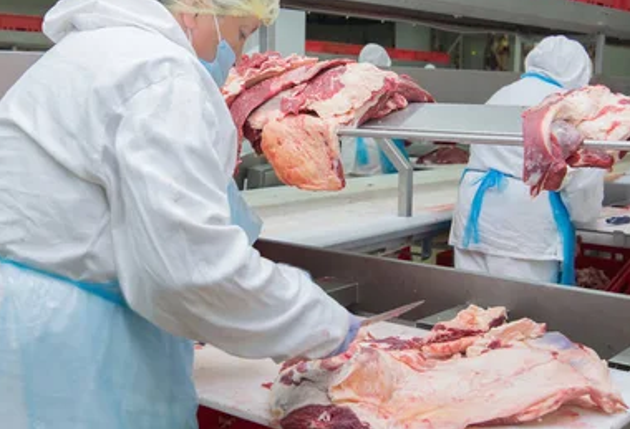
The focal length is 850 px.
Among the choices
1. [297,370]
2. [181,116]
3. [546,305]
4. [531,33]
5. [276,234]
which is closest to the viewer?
[181,116]

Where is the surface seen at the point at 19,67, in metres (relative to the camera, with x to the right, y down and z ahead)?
(-0.84, -0.42, 2.37)

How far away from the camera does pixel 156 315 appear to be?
1.52 meters

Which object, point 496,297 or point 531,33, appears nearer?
point 496,297

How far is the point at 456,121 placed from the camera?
221 cm

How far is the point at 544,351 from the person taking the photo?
6.72 ft

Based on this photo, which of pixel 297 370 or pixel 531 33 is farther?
pixel 531 33

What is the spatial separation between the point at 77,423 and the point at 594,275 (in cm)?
348

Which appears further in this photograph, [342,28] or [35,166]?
[342,28]

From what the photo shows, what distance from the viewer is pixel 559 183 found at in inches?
77.2

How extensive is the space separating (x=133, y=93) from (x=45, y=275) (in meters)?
0.39

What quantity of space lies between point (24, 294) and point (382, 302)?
146 cm

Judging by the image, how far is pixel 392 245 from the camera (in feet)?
12.5

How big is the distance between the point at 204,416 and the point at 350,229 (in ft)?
4.55

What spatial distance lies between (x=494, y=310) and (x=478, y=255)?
1.72 meters

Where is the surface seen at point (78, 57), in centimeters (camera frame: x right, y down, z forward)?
(-44, -29, 156)

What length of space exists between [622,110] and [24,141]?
1.32 m

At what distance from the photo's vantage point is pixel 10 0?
16.2 metres

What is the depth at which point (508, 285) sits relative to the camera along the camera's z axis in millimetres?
2540

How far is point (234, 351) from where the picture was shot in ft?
5.27

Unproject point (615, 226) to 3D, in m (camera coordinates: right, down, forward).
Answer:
(1.39, 0.05, 4.06)

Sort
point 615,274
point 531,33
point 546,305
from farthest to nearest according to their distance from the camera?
point 531,33
point 615,274
point 546,305

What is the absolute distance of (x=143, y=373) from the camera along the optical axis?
165 centimetres
